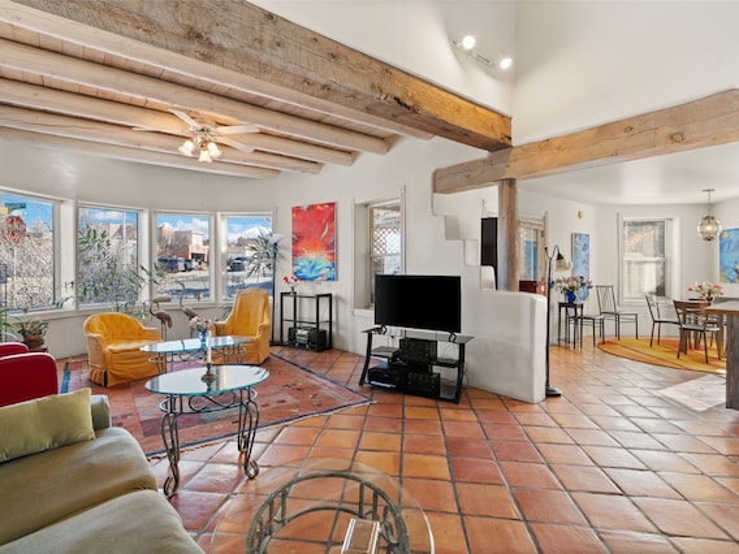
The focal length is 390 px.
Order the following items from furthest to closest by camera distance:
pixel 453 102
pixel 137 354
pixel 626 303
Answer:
pixel 626 303
pixel 137 354
pixel 453 102

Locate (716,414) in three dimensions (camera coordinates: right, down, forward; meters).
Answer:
(3.04, 1.21, 3.56)

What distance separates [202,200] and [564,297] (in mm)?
6413

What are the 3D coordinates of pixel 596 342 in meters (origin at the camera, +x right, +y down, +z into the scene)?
(3.93, 1.14, 6.94)

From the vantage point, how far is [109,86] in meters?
3.05

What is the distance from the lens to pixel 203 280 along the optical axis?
6.63m

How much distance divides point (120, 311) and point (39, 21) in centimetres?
453

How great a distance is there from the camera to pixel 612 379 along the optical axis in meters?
4.64

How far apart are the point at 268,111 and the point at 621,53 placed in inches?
124

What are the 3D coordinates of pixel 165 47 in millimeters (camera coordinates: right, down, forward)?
(-1064, -1198, 1979)

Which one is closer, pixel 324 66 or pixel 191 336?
pixel 324 66

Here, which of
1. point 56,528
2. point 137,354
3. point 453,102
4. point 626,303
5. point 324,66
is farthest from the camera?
point 626,303

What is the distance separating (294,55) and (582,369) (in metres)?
4.86

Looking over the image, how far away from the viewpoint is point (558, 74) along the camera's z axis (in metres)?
3.51

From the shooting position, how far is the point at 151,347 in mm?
3657

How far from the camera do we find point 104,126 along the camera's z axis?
420cm

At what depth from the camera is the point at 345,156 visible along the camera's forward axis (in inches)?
218

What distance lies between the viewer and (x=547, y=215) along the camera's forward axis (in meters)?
6.62

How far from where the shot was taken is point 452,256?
14.6ft

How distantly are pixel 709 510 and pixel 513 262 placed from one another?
239cm

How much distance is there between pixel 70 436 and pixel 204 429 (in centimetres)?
123

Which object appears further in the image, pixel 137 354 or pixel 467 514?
pixel 137 354

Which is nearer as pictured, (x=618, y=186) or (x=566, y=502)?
(x=566, y=502)
